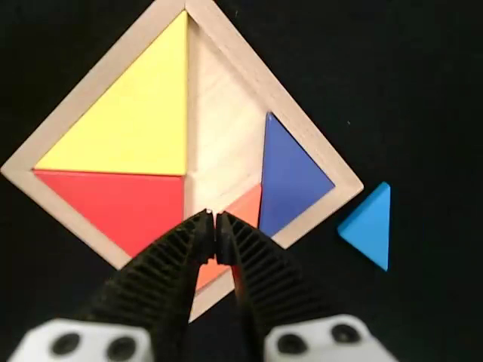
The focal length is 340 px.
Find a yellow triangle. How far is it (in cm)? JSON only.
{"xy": [139, 121], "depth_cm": 15.4}
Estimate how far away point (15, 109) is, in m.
0.155
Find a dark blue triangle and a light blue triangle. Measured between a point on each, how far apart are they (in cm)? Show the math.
Dark blue triangle: pixel (290, 177), depth ≈ 16.7 cm
Light blue triangle: pixel (371, 227), depth ≈ 17.3 cm
Gap in the image plane ≈ 4.9 cm
Depth gap = 17.3 - 16.7 = 0.6 cm
Straight-line distance = sqrt(gap in the image plane^2 + depth gap^2) = sqrt(4.9^2 + 0.6^2) = 4.9 cm
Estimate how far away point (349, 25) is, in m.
0.148
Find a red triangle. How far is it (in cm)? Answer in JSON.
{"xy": [124, 204], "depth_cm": 16.8}
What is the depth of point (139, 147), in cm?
15.7
